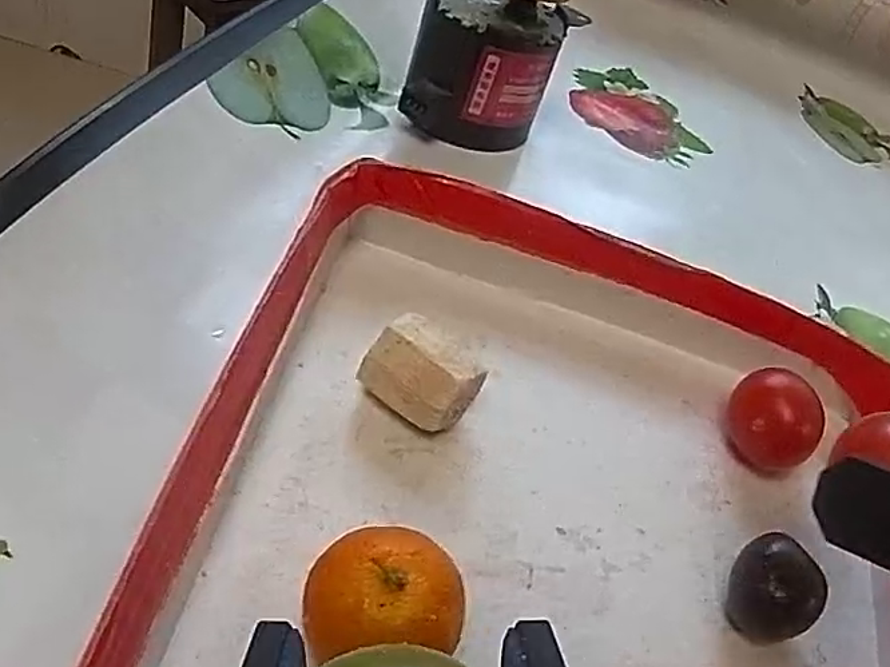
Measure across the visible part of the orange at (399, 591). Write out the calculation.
Physical span ≈ 3.3 cm
Edges: (301, 602), (463, 584)
Apparent span = √((463 − 301)² + (602 − 584)²) = 163 px
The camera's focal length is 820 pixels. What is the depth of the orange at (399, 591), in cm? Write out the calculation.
Depth = focal length × physical span ÷ apparent span = 820 × 3.3 ÷ 163 = 16.6 cm
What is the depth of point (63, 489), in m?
0.19
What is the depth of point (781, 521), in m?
0.23
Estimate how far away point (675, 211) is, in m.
0.33
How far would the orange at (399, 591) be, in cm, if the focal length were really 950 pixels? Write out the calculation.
Depth = focal length × physical span ÷ apparent span = 950 × 3.3 ÷ 163 = 19.2 cm
